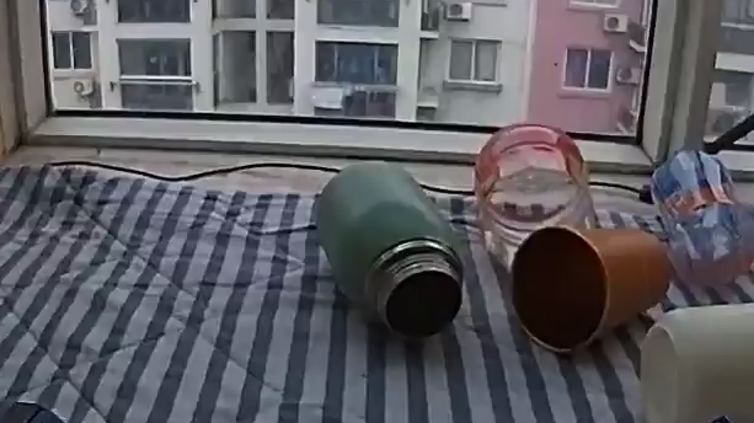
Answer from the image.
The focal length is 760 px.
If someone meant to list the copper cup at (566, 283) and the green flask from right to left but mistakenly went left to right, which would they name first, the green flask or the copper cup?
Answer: the green flask
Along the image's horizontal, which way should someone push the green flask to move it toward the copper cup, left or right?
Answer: right
